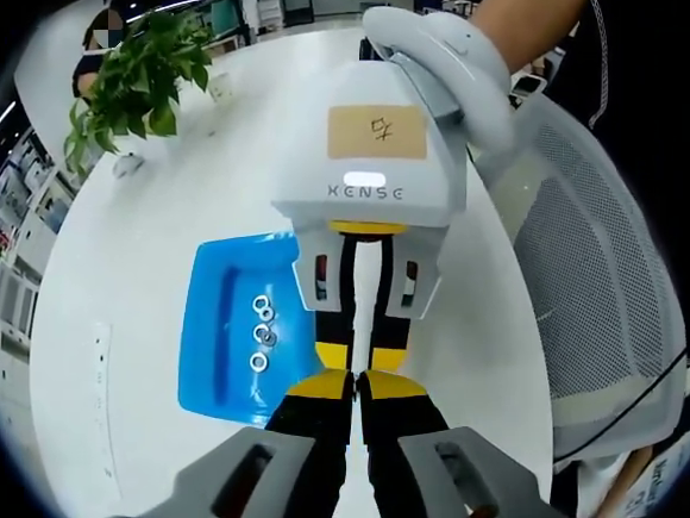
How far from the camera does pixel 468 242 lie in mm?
272

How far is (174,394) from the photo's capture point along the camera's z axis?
207 mm

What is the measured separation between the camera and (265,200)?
328mm

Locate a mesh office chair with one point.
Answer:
[612,280]

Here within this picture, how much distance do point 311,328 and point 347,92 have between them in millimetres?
214

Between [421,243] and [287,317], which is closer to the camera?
[421,243]

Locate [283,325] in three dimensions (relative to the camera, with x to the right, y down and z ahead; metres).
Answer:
(-0.061, 0.066, 0.240)

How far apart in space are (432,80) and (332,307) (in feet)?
0.407

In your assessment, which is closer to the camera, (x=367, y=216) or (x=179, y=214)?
(x=367, y=216)

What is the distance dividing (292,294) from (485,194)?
0.942 ft

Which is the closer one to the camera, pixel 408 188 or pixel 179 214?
pixel 408 188

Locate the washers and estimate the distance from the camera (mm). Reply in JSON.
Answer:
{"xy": [261, 329], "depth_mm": 239}

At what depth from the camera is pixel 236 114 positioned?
0.480 meters

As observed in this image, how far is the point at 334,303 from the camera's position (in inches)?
5.68

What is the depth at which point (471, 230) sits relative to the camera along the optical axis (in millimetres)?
280

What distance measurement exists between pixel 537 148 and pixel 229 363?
46.7cm

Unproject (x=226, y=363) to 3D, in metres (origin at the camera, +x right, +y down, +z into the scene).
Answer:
(-0.123, 0.107, 0.223)

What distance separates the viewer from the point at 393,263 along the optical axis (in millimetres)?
135

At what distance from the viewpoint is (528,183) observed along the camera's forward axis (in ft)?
0.932
